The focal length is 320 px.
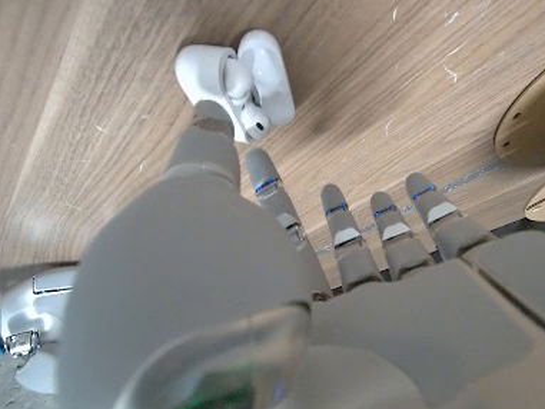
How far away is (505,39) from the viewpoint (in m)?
0.177

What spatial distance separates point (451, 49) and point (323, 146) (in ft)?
0.350

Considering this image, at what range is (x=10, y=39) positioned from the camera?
6.31 inches

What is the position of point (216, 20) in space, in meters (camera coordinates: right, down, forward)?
(-0.025, -0.080, 0.157)

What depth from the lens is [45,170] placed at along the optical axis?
0.247m

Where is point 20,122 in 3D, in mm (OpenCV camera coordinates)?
(-142, -43, 204)

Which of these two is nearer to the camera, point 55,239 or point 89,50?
point 89,50

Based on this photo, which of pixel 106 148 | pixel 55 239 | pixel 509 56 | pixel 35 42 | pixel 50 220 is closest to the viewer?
pixel 35 42

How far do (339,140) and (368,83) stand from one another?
0.182 feet

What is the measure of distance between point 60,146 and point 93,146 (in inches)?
0.73

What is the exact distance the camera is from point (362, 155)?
0.884 ft

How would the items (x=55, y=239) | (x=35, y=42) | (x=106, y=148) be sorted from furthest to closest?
(x=55, y=239) > (x=106, y=148) > (x=35, y=42)

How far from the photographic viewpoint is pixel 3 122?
0.203m

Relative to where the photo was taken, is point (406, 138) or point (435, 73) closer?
point (435, 73)

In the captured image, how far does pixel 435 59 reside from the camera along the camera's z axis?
0.185m

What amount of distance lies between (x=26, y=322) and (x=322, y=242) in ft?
1.137

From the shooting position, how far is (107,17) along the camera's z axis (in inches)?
6.05

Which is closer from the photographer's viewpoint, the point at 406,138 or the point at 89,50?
the point at 89,50

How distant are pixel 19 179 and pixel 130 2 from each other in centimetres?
17.0

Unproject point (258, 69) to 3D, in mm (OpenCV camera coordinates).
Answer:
(-6, -64, 167)

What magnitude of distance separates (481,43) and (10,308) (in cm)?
48.4

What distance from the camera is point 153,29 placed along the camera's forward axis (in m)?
0.160

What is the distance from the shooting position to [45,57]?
169 mm
